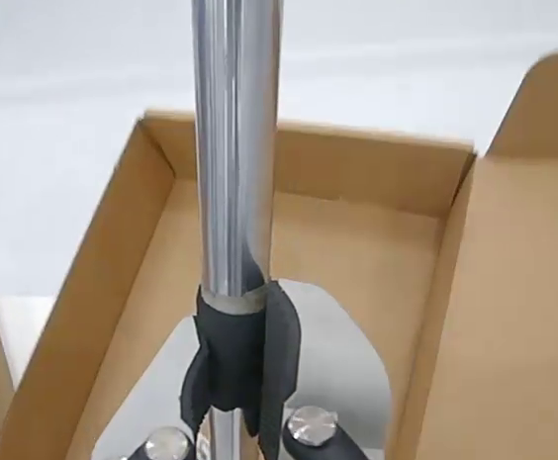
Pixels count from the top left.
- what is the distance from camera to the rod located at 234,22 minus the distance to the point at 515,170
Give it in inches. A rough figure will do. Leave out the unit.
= -7
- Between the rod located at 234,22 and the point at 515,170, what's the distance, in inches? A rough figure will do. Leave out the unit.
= 9
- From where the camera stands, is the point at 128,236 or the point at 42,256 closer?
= point at 128,236
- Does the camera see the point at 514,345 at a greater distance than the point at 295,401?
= yes
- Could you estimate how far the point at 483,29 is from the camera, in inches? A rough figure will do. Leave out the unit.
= 38
